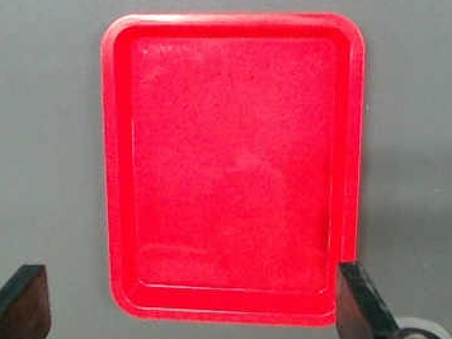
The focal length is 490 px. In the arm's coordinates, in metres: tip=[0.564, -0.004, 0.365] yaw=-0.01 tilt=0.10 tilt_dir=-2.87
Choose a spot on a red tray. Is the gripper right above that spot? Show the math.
Red tray: pixel (234, 109)
Spot straight below the gripper: (248, 128)
Error right in the image: about -0.014 m
Error up in the image: about 0.020 m
Image right, in the arm's axes = (cos(yaw), sin(yaw)) = (cos(-0.01), sin(-0.01)) = (1.000, -0.010)
Image up, in the arm's axes = (-sin(yaw), cos(yaw)) = (0.010, 1.000)
Move = error right * image right + error up * image up = -0.014 * (1.000, -0.010) + 0.020 * (0.010, 1.000) = (-0.014, 0.020) m
Goal = tip + move = (0.564, -0.004) + (-0.014, 0.020) = (0.550, 0.016) m
Length of the move = sqrt((-0.014)^2 + 0.020^2) = 0.024 m
Lined up (within 0.02 m)? 0.024 >= 0.02, so no
